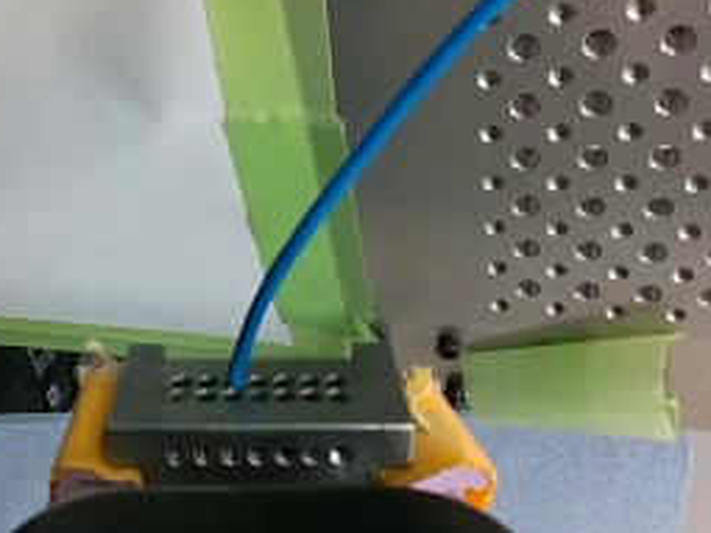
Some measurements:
What would the green tape at column 586, row 389 measure tip to tip? Roughly is fine.
7 cm

Estimate the distance from the camera to the green tape at column 586, row 389. Roughly is fine.
32 cm

